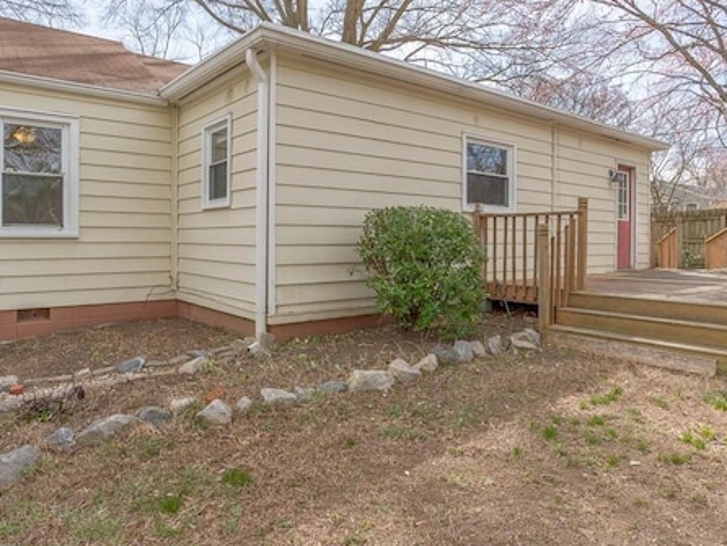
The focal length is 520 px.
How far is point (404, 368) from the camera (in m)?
4.129
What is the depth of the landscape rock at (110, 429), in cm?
301.8
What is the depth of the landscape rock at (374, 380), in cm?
389.8
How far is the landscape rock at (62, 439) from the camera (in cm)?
287.1
